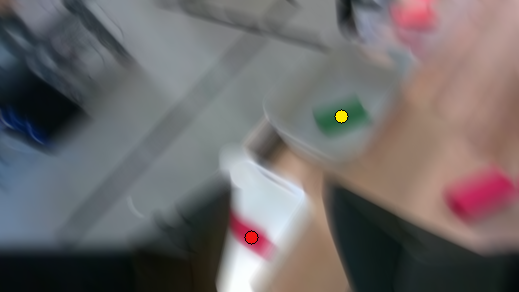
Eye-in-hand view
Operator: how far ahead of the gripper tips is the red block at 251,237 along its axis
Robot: 212 millimeters or so.
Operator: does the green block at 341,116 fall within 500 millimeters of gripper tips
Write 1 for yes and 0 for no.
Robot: 1
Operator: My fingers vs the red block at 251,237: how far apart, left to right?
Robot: Just about 24 millimeters to the left.
